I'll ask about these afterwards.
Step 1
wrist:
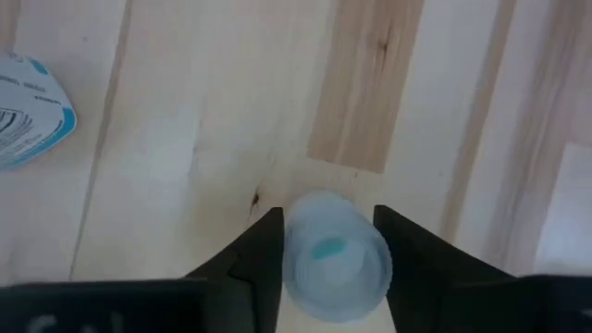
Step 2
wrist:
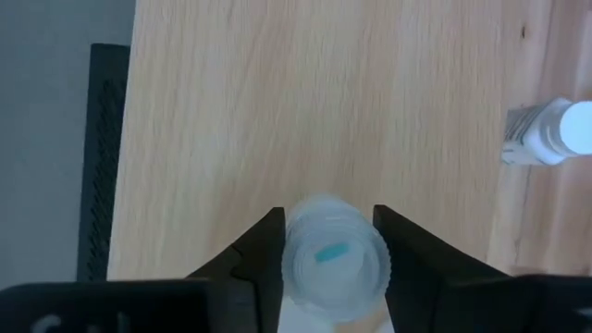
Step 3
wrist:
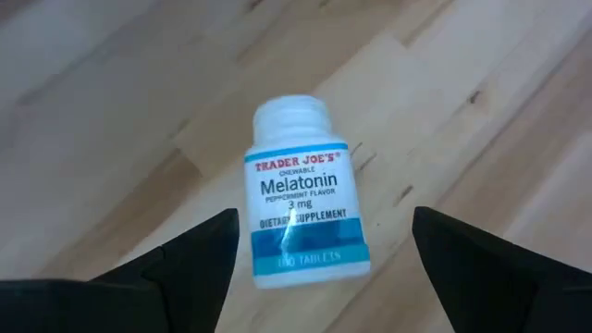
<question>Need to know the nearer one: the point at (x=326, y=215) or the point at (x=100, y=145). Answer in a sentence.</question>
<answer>The point at (x=326, y=215) is closer to the camera.</answer>
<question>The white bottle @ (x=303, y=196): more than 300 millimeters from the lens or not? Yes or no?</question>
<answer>No</answer>
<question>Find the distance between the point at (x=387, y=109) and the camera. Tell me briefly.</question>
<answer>Approximately 180 millimeters.</answer>
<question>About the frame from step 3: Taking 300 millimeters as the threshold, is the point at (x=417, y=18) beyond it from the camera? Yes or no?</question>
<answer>No</answer>
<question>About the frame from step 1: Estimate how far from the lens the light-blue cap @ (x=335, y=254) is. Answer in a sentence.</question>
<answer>I'd say 85 millimeters.</answer>
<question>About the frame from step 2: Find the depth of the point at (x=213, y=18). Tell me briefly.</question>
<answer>Close to 146 millimeters.</answer>
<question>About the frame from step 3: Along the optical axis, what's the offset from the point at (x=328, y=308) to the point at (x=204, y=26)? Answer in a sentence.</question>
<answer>It's 59 millimeters farther away.</answer>
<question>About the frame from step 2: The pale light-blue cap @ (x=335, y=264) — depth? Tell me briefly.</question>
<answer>Somewhere near 84 millimeters.</answer>
